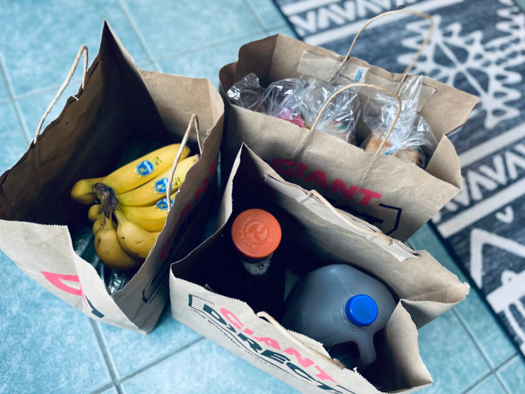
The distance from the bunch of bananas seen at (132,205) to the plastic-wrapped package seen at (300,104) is 0.26 m.
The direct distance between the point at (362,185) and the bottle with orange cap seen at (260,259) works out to 0.17 m.
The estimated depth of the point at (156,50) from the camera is 1.01 m.
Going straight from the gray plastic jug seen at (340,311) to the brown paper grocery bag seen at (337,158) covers 0.18 m.
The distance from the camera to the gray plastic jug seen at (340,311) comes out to 0.66 m.
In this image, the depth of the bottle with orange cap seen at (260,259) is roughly 0.64 m.
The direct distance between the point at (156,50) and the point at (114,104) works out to 0.27 m.
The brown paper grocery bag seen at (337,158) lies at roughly 0.69 m from the camera.
